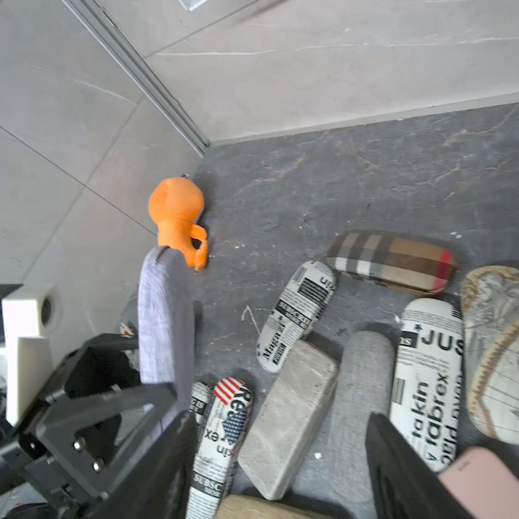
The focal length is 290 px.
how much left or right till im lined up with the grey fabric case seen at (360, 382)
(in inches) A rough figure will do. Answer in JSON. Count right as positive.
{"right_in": 3}

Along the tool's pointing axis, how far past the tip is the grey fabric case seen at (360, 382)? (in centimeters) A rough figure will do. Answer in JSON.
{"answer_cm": 17}

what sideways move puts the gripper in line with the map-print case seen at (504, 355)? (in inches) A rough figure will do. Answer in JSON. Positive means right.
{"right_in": 8}

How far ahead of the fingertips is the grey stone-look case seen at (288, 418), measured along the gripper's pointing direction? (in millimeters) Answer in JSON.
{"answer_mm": 166}

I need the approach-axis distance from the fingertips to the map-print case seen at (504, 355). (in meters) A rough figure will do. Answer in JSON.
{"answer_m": 0.14}

